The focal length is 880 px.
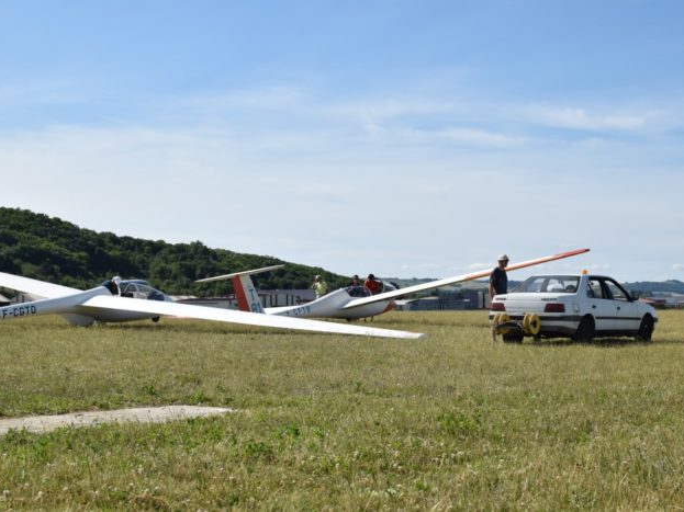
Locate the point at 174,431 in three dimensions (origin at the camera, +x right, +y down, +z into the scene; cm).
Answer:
(-135, 141, 701)

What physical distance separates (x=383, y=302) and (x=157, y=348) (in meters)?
14.6

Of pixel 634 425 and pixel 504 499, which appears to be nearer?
pixel 504 499

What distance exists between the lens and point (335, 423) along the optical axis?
750 centimetres

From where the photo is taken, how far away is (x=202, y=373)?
12.0 m

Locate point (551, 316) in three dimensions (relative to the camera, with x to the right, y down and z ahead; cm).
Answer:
(410, 118, 1719)

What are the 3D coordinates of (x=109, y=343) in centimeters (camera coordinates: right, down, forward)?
(-451, 170, 1690)

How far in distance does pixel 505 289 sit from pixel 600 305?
2.51 metres

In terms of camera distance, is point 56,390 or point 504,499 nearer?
point 504,499

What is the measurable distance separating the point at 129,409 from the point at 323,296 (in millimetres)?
20282

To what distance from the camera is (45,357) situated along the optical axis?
13.7m

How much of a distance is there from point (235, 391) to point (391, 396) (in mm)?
1842

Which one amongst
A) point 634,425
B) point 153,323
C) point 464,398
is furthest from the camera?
point 153,323

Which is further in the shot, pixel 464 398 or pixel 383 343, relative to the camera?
pixel 383 343

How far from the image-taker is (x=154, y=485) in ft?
17.2

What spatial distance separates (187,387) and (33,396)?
1.83 meters

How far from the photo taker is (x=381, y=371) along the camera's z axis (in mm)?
12307

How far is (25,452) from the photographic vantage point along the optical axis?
19.9 ft

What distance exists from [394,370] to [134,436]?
19.9 feet

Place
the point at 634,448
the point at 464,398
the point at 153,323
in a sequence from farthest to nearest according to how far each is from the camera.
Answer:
the point at 153,323, the point at 464,398, the point at 634,448

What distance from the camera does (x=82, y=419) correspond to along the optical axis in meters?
7.96

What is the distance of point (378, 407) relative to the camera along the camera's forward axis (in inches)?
337

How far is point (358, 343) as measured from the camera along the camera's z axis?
56.6 feet
